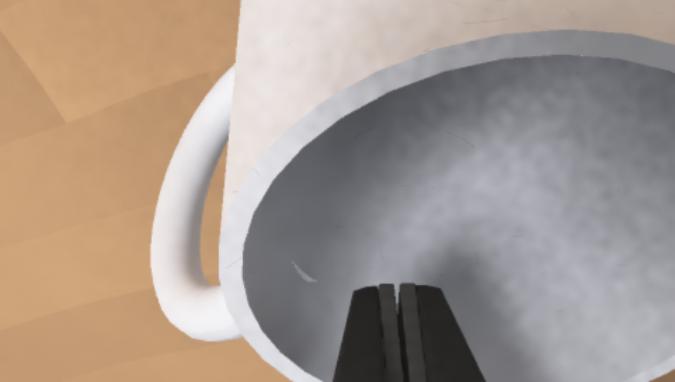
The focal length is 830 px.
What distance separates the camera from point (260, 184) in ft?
0.314

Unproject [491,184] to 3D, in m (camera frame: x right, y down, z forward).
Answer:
(0.031, -0.001, 0.168)

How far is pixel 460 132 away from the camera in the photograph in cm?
18.1

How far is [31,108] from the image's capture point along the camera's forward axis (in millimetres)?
229

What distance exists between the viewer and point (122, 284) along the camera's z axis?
283 millimetres

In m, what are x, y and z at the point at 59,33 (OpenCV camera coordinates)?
(-0.072, -0.041, 0.212)

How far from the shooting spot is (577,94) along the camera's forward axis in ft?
0.548

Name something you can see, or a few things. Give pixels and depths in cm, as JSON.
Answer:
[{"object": "mug", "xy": [489, 165], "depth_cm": 17.2}]

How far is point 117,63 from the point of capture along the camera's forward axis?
21.9 centimetres

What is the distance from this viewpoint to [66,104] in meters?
0.228

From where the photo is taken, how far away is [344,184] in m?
0.162
